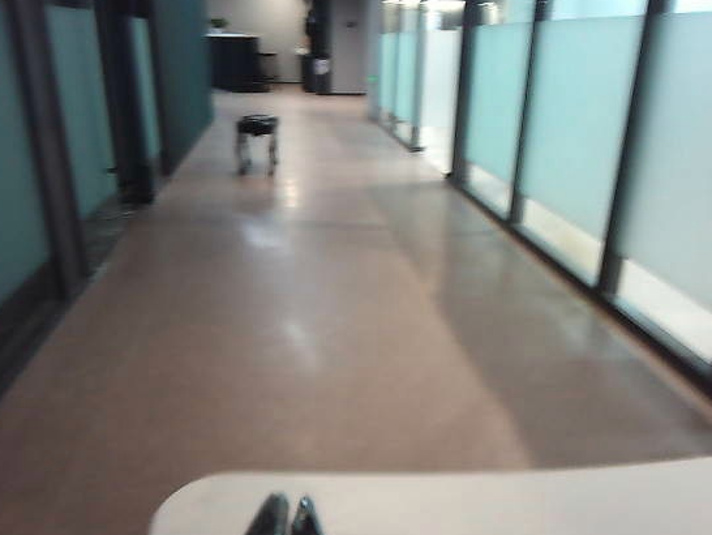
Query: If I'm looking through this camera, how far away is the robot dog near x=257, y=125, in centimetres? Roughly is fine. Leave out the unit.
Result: 436
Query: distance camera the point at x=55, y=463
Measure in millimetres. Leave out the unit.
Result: 1466
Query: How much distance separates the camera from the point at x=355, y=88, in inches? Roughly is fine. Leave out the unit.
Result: 253
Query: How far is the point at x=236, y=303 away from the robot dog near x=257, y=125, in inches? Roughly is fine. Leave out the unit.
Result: 92
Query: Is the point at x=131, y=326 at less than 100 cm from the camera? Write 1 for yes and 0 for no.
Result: 0
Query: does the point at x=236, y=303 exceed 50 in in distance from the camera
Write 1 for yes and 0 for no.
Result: 1
